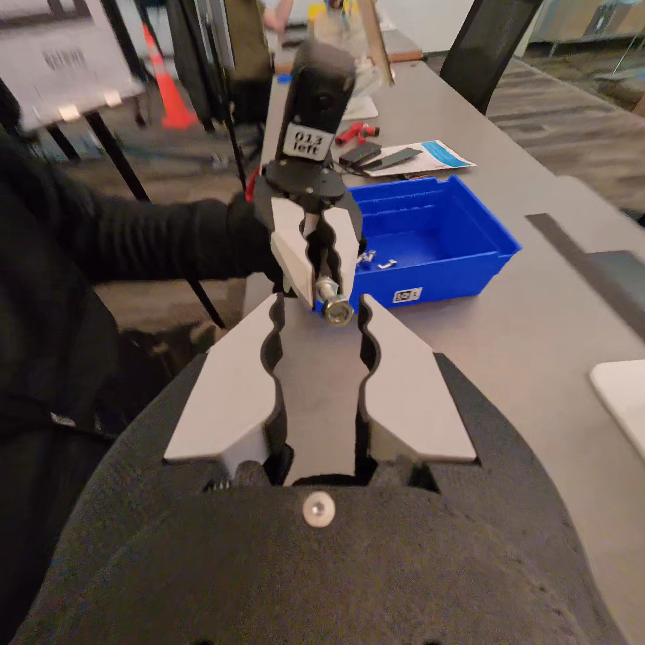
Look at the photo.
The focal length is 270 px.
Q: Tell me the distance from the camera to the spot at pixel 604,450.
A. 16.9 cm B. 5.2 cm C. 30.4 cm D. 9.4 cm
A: C.
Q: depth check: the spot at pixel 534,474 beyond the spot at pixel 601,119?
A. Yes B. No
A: B.
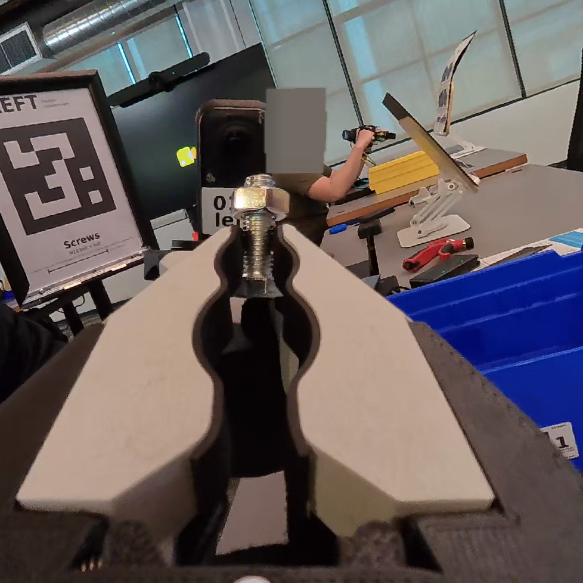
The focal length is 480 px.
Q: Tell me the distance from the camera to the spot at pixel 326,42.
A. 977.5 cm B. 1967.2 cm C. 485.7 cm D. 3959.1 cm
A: C.
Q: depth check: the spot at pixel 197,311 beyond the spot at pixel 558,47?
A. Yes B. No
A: B.
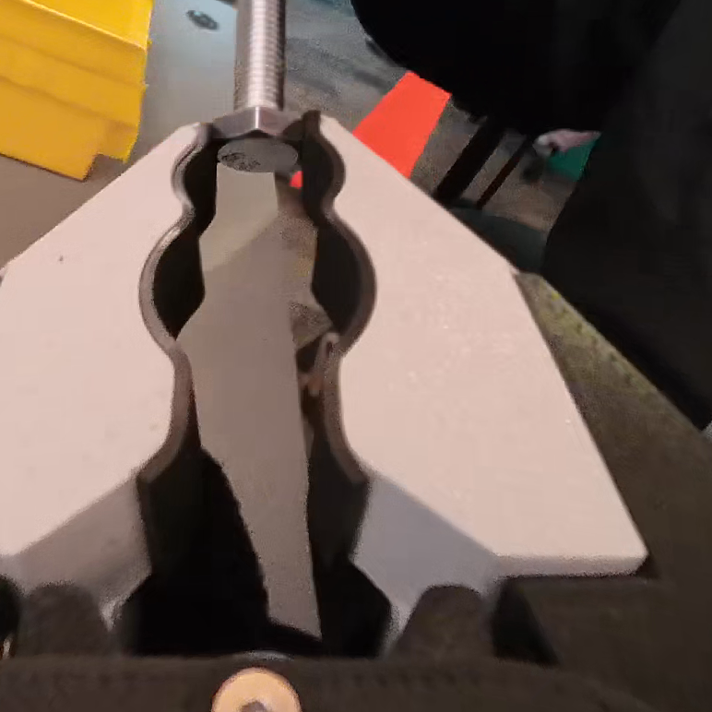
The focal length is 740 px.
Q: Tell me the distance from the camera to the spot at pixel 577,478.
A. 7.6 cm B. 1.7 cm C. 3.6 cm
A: A.
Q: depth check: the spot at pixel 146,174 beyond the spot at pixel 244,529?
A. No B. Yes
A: A.
